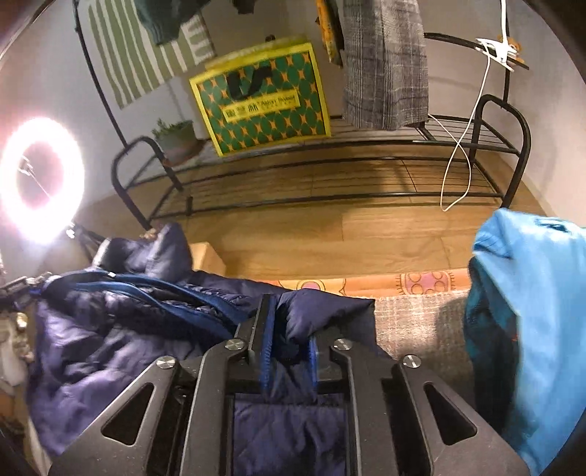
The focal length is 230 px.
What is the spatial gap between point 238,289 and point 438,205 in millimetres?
758

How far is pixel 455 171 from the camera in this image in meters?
0.72

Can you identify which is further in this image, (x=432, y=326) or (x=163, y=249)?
(x=163, y=249)

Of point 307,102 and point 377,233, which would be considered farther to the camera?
point 377,233

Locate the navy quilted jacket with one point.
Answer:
[110,330]

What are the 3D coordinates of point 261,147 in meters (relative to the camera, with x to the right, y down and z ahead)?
(-0.075, -0.274, 0.592)

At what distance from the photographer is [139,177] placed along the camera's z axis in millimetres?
809

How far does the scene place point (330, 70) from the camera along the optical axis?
43.0 centimetres

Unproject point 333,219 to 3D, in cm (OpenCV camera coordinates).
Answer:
(14.7, -8.0, 71.6)

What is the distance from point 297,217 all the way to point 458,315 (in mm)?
634

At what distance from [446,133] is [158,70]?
0.93 metres

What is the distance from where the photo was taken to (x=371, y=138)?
0.56 meters

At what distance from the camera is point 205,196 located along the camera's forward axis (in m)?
0.95

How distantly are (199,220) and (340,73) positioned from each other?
0.73 metres

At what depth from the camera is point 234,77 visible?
436 mm

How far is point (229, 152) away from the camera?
61.3cm

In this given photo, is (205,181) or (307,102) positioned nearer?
(307,102)

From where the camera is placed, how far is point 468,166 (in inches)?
28.41
